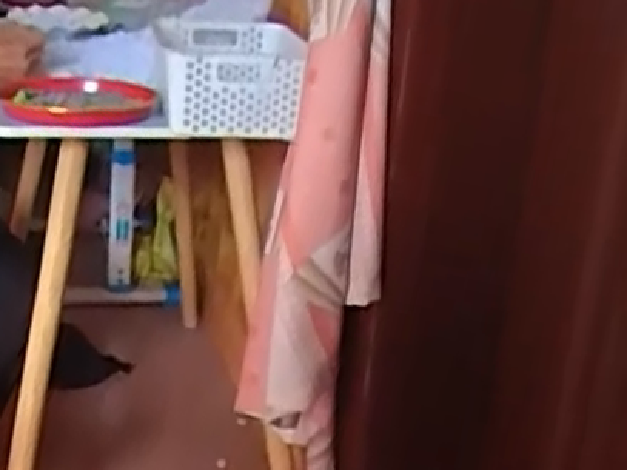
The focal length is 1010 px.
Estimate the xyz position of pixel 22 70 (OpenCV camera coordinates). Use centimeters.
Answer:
(-43.1, -24.4, 145.8)

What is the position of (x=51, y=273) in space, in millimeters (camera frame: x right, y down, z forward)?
(-397, 59, 1501)

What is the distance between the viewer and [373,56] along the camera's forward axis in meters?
1.24

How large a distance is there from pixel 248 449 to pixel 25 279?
68.5cm

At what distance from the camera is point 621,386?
1260mm

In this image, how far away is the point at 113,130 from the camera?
1312 mm

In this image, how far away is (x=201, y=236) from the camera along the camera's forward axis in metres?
2.49

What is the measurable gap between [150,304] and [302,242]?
1312 millimetres

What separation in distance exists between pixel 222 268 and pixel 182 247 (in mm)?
113

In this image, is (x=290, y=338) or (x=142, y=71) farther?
(x=142, y=71)

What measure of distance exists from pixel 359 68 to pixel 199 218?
4.255 ft

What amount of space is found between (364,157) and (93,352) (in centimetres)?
111.7

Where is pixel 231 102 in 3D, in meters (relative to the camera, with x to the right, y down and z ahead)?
(-0.105, -0.171, 1.289)

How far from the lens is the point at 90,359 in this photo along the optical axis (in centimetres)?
217.7

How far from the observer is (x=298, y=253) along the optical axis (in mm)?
1269

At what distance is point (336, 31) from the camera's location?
50.53 inches

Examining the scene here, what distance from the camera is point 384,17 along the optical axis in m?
1.25

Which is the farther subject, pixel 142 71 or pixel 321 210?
pixel 142 71

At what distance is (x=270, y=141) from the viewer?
52.26 inches

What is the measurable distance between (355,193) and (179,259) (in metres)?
1.28
